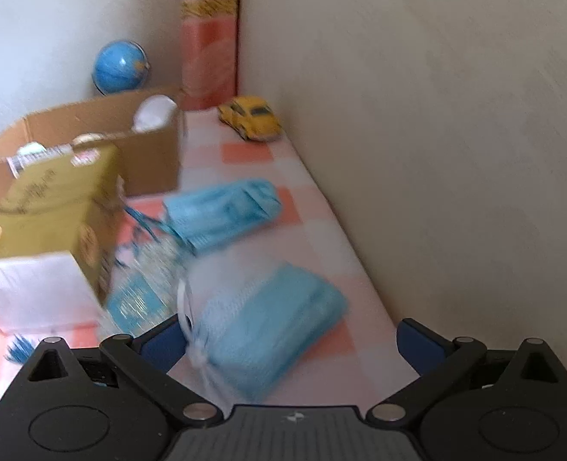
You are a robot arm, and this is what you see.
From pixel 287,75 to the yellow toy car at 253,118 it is 75mm.
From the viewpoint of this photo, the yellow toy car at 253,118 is 362mm away.
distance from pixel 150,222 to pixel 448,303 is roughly 217mm
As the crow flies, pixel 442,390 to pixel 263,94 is 541mm.
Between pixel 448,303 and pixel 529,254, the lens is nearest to pixel 529,254.
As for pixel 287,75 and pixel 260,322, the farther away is pixel 287,75.
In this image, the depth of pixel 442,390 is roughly 59mm.
